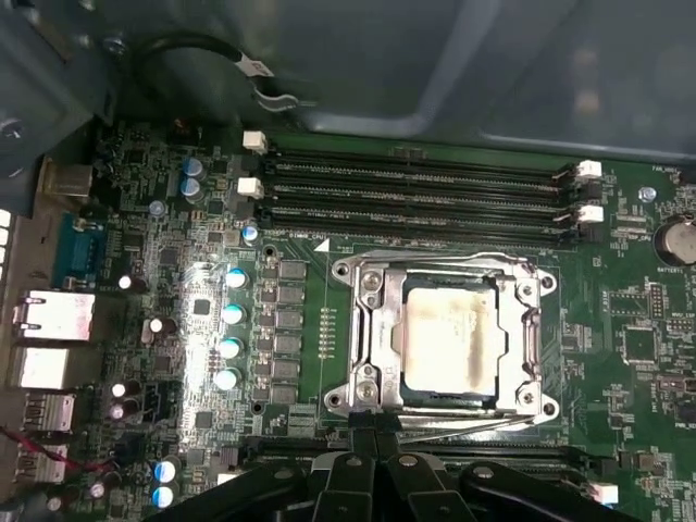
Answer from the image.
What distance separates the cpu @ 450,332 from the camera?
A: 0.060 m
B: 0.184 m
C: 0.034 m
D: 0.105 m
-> B
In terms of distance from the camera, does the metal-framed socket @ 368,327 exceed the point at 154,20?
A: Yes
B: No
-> A
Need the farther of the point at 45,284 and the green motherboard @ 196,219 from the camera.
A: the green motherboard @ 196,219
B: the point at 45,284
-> A
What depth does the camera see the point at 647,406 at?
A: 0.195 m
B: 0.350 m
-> A
